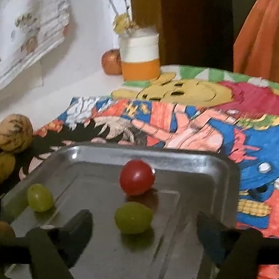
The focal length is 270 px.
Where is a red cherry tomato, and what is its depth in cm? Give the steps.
Pixel: (137, 176)
Endpoints: (121, 189), (151, 166)
Size in pixels = sqrt((151 - 121)**2 + (189 - 166)**2) = 38 px
Actual size ~ 3.2 cm
Depth = focal length * actual size / size in pixels = 270 * 3.2 / 38 = 22.7 cm
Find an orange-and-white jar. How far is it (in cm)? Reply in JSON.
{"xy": [140, 56], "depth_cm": 49.5}
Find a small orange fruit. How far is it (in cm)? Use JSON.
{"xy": [111, 62], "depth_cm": 56.6}
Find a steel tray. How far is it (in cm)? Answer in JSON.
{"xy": [214, 162], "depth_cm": 25.0}
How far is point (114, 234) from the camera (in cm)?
20.2
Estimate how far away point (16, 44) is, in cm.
39.9
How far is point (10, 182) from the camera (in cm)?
27.2
